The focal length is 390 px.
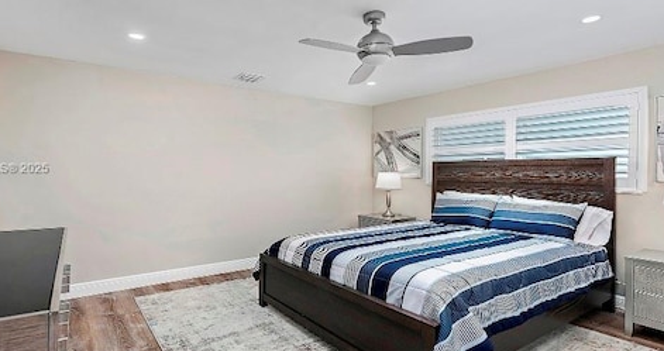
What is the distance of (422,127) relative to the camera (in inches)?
218

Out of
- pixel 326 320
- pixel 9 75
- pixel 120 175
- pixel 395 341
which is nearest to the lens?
pixel 395 341

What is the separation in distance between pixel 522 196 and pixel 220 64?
3.56 metres

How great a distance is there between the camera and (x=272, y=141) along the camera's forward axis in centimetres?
527

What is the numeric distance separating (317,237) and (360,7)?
6.29ft

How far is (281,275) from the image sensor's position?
11.2ft

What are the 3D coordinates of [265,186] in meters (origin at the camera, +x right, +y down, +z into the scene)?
(-0.91, 0.15, 5.21)

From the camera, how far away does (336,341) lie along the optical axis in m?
2.75

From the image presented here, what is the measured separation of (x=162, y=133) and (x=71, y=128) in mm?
892

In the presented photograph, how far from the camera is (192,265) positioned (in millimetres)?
4594

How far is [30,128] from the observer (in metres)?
3.57

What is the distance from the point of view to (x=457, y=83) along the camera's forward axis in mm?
4875

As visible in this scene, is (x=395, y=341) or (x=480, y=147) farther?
(x=480, y=147)

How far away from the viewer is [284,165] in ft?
17.7

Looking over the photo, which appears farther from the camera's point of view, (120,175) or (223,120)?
(223,120)

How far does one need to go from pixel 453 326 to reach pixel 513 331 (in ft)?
2.30

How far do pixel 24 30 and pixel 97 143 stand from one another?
128 cm

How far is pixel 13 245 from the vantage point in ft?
7.90

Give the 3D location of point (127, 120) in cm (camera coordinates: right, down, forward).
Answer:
(-224, -60, 412)

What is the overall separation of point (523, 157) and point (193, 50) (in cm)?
369

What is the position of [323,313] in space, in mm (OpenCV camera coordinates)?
(-70, 1031, 2908)

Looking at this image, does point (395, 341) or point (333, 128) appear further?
point (333, 128)

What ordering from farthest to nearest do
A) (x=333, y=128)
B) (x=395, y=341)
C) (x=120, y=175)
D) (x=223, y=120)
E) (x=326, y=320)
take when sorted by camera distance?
(x=333, y=128) > (x=223, y=120) > (x=120, y=175) > (x=326, y=320) > (x=395, y=341)
